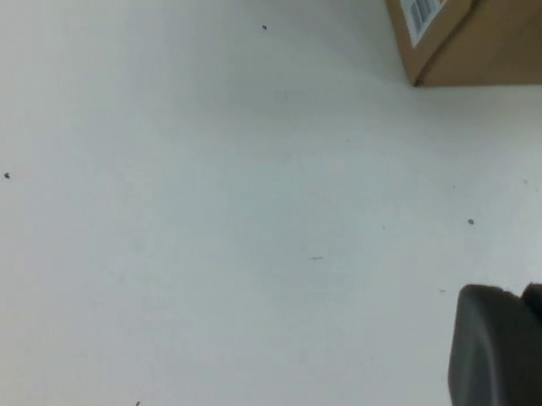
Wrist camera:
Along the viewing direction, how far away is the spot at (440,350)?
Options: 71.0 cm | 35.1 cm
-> 35.1 cm
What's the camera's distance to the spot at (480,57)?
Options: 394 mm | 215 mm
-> 394 mm
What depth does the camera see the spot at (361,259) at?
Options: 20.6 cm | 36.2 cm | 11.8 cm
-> 36.2 cm
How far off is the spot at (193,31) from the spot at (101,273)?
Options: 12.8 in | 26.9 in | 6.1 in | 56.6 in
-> 6.1 in
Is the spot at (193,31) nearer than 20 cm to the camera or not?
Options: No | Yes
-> No
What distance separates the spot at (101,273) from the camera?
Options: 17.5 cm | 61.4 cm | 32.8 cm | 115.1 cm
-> 32.8 cm
